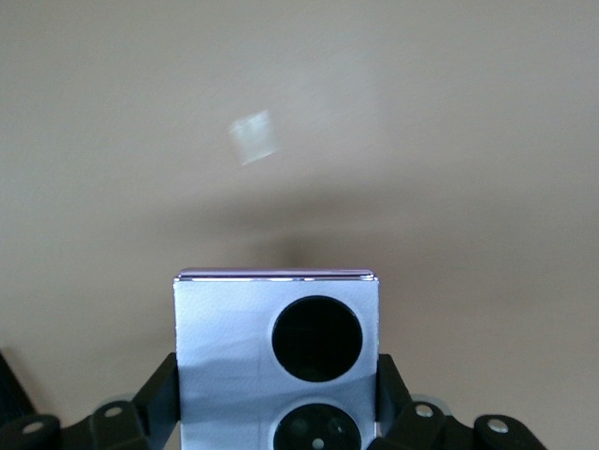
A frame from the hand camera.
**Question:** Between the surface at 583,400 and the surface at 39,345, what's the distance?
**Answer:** The distance is about 455 mm.

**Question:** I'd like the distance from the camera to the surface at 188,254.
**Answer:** Looks like 276 mm.

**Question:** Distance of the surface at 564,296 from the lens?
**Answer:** Roughly 291 mm from the viewpoint.

